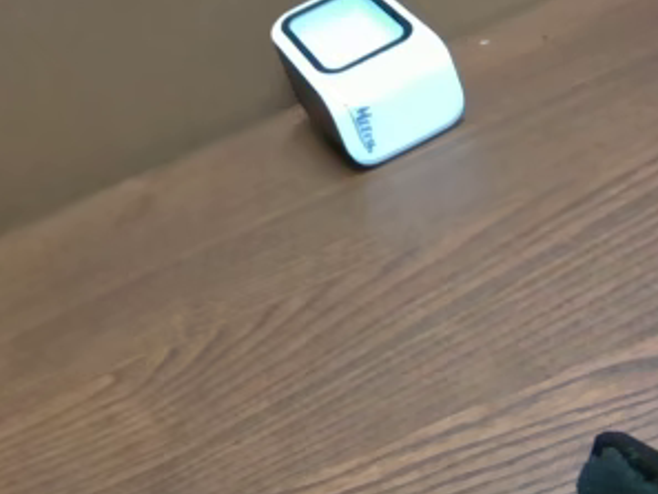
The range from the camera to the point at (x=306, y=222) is 46.2 centimetres.
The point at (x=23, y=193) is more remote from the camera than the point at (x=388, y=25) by 13.3 centimetres.
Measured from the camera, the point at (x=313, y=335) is 37.4 centimetres away.
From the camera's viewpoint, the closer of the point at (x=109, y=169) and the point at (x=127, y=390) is the point at (x=127, y=390).
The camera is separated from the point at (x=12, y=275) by 53.5 centimetres.
